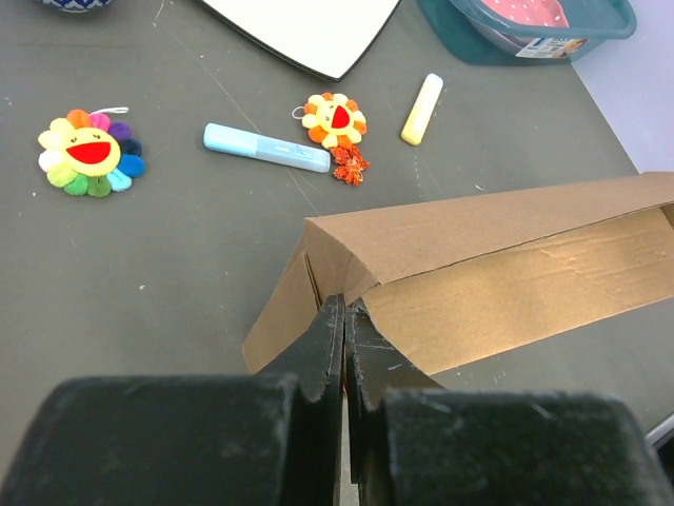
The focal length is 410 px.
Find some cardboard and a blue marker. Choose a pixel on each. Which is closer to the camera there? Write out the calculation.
Cardboard: at (464, 279), depth ≈ 20.2 cm
Blue marker: at (223, 139), depth ≈ 36.3 cm
Comparison: 20.2 < 36.3
Closer to the camera: cardboard
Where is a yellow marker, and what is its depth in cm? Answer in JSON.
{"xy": [432, 89], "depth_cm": 50.0}
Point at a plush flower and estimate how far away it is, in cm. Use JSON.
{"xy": [90, 157], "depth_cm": 31.5}
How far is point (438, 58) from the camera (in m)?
0.546
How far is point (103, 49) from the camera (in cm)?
37.4
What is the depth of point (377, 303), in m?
0.184
